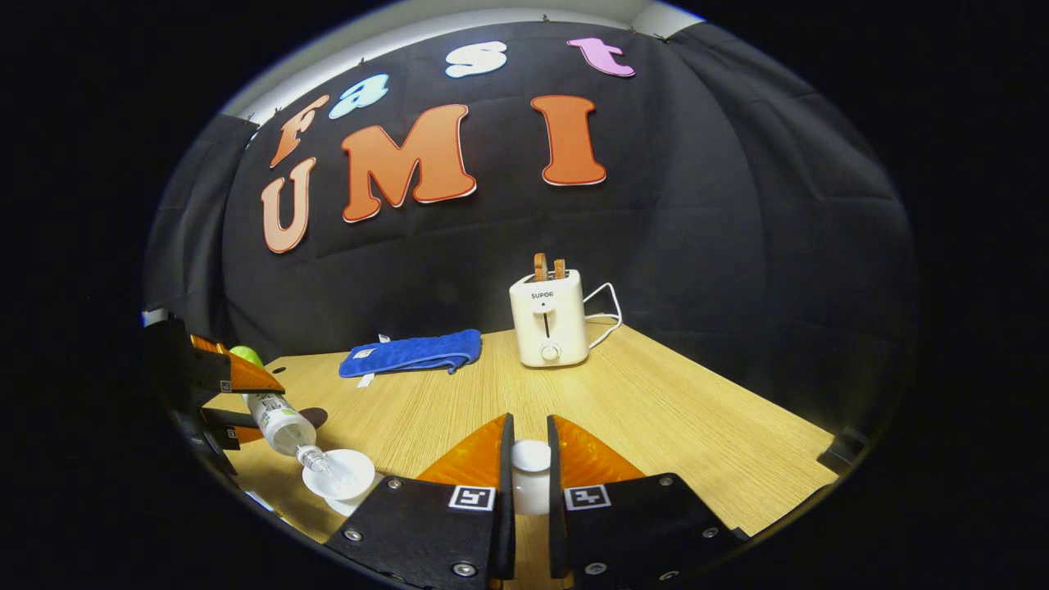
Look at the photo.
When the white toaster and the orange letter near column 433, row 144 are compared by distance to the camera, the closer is the white toaster.
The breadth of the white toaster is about 4.7 inches.
